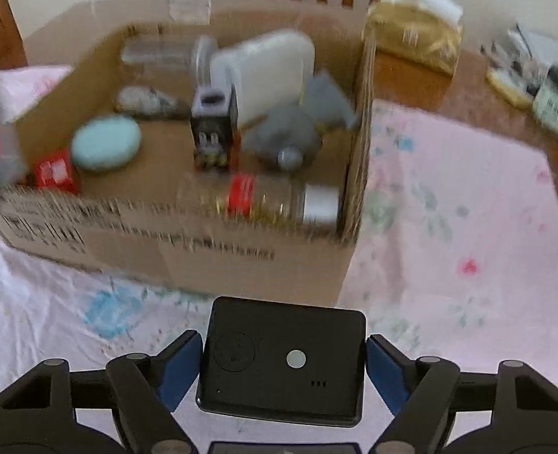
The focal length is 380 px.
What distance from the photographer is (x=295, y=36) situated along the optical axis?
29.6 centimetres

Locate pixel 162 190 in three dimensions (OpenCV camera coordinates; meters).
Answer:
(-0.085, -0.028, 0.268)

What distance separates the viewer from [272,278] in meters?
0.192

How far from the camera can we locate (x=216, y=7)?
0.535 m

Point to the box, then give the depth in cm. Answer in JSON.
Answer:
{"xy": [175, 253], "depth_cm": 19.3}

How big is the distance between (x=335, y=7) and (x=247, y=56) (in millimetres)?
388

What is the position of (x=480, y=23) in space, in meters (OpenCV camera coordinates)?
(0.675, -0.701, 1.020)

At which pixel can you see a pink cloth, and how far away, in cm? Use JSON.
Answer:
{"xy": [459, 228], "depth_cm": 27.3}

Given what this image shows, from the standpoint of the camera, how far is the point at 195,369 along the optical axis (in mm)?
121

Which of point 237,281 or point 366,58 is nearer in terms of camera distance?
point 237,281

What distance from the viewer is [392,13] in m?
0.424

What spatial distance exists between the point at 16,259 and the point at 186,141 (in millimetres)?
167

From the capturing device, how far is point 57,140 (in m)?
0.278

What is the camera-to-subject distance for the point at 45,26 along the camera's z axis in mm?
537

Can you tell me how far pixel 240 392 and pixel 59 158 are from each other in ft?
0.723

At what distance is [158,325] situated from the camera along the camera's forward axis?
218 mm

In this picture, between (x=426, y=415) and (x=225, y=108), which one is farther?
(x=225, y=108)

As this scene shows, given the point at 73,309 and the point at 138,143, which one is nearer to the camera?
the point at 73,309

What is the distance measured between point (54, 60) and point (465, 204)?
0.543 m
